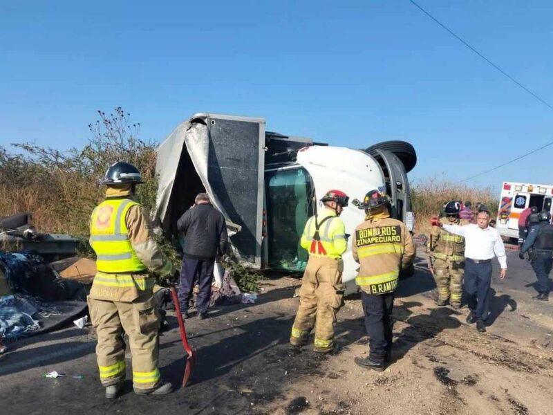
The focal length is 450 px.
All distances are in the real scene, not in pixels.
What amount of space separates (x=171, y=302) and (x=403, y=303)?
12.3ft

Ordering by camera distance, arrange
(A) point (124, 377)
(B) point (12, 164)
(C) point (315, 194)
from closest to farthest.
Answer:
(A) point (124, 377), (C) point (315, 194), (B) point (12, 164)

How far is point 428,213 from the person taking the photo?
2197 centimetres

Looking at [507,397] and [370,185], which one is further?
[370,185]

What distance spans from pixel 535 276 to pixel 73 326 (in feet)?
33.7

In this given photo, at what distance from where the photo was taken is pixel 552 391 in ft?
13.4

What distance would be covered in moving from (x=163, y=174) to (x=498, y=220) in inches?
600

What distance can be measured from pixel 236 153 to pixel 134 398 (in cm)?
435

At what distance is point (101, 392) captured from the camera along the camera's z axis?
3.58m

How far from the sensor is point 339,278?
4668 millimetres

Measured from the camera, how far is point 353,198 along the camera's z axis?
7074mm

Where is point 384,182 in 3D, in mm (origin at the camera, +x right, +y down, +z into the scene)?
(1782, -404, 7379)

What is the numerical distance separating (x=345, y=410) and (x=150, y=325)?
5.46ft

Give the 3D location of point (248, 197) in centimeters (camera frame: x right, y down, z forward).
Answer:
(-45, -16, 718)

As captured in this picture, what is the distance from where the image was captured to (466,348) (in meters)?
5.23

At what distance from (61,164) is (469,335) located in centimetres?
970

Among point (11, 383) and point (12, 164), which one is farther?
point (12, 164)

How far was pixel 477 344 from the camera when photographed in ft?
17.8

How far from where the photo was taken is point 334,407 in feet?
11.7

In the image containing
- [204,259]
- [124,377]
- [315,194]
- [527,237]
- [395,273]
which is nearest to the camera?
[124,377]

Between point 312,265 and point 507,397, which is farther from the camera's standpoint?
point 312,265

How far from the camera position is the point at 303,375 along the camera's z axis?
416 cm

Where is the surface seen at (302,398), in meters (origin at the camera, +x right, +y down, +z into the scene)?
(0.21, 1.57, 3.68)
